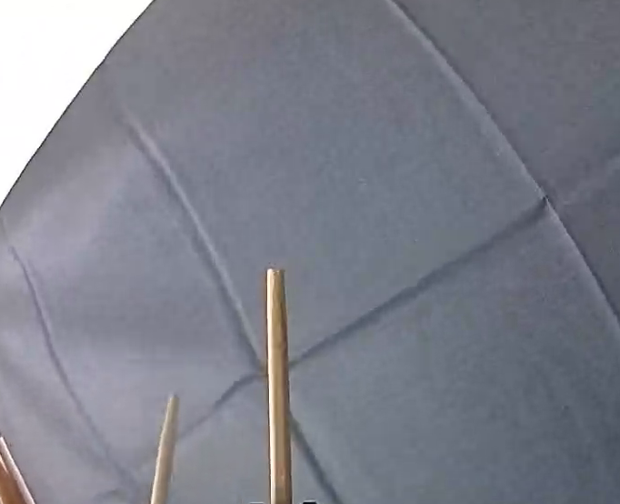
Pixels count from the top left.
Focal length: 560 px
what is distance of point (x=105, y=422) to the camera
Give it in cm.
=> Around 44.2 centimetres.
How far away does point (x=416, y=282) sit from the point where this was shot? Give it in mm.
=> Depth: 308 millimetres.
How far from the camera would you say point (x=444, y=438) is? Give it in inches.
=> The camera is 11.7 inches from point (x=444, y=438).
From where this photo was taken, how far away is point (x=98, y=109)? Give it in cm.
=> Maybe 43.5 centimetres.
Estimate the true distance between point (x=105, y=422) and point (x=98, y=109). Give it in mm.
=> About 268 millimetres, straight-line.
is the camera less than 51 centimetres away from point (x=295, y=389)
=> Yes
